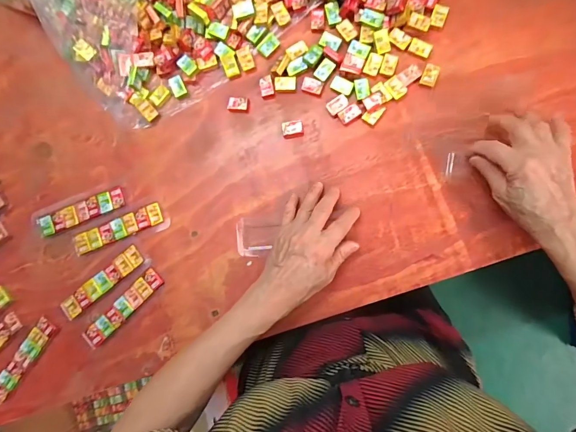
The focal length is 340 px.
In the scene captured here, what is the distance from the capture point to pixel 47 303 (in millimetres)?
478

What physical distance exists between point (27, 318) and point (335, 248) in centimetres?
42.1

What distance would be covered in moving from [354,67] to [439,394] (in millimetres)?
355

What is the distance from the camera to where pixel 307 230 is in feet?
1.20

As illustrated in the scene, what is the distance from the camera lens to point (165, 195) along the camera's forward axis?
451 mm

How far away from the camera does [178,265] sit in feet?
1.44

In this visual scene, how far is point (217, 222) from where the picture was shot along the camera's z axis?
0.43 metres

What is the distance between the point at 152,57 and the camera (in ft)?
1.49

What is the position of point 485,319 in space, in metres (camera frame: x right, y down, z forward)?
(0.597, 0.312, 0.994)

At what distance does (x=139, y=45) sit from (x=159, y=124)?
9.7 cm

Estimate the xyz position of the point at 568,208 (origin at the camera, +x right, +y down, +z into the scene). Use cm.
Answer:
(26.6, -0.7, 30.7)

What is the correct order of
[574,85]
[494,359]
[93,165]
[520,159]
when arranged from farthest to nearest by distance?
[494,359] > [93,165] > [574,85] > [520,159]

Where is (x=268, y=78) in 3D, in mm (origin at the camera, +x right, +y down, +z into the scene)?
(-23, -170, 427)

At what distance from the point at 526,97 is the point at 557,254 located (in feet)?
0.61

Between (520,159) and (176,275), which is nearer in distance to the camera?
(520,159)

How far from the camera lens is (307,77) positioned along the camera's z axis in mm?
418

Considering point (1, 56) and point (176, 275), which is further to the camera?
point (1, 56)

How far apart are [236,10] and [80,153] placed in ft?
0.89

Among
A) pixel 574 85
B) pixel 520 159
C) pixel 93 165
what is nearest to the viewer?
pixel 520 159

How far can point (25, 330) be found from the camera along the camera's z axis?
1.516ft

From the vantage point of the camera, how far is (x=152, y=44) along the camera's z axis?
45.4 cm

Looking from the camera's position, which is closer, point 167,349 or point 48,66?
point 167,349

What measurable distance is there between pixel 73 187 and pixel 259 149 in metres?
0.25
